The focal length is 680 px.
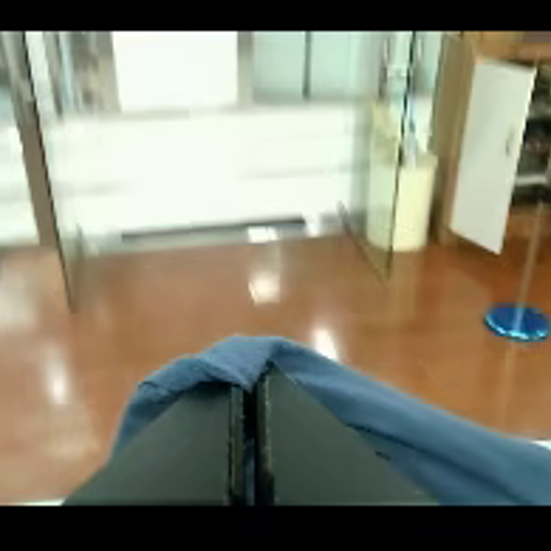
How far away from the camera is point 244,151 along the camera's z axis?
9.620 feet

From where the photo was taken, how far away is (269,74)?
2.81 metres

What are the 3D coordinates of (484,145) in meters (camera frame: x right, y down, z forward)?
(0.865, -0.539, 2.836)

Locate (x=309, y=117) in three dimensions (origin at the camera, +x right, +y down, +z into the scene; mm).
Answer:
(146, -684, 2940)

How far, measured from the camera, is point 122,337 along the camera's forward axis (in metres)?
2.42

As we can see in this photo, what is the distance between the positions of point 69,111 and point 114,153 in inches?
9.56

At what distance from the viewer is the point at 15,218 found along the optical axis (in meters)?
2.77

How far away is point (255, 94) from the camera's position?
283.7cm

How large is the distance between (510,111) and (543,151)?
37.2 cm

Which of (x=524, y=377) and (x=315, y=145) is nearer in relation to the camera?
(x=524, y=377)

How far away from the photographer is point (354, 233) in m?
3.15

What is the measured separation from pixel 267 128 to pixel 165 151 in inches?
17.52

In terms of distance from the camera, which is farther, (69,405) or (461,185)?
(461,185)

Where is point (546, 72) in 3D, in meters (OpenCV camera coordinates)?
(1.083, -0.814, 2.745)

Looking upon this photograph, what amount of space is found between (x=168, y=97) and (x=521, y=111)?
1.39 m

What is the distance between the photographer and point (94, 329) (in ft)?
8.11

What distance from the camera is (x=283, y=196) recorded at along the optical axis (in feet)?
10.09

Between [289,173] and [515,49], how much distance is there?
104.0 cm

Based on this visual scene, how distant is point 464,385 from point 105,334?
4.107 feet

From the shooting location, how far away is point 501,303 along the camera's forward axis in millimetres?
2619
